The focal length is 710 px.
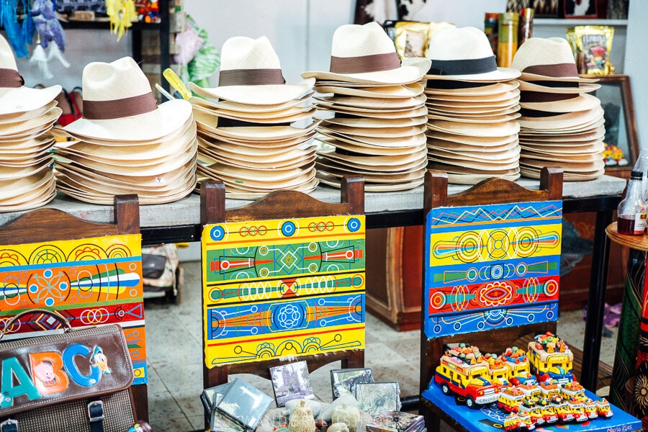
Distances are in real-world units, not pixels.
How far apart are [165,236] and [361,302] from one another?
0.69m

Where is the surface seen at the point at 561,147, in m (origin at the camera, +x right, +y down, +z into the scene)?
(0.90, -0.26, 2.71)

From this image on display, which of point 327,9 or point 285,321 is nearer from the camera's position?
point 285,321

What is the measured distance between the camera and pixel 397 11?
16.8 feet

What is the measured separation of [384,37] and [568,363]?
1.31 metres

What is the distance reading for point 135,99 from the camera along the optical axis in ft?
7.07

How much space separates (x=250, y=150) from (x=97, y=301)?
656 millimetres

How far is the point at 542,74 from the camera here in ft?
8.80

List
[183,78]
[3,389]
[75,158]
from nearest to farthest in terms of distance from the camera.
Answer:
[3,389]
[75,158]
[183,78]

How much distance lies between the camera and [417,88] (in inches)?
97.7

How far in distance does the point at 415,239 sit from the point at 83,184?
7.73 feet

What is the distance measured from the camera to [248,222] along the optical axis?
2219mm

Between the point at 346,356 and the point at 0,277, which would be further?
the point at 346,356

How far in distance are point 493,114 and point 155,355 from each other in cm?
236

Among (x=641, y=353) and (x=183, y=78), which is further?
(x=183, y=78)

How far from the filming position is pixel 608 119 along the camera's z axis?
15.7 feet

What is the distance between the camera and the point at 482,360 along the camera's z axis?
7.97 feet

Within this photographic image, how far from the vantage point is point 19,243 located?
1.98 meters

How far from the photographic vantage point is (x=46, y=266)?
2018 millimetres

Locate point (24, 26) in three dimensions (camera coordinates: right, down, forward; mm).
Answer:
(-1721, -1089, 4090)

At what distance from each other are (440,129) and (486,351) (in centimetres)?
83

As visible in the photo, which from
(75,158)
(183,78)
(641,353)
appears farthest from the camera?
(183,78)

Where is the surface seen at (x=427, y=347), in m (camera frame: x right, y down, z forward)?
(0.36, 0.46, 2.51)
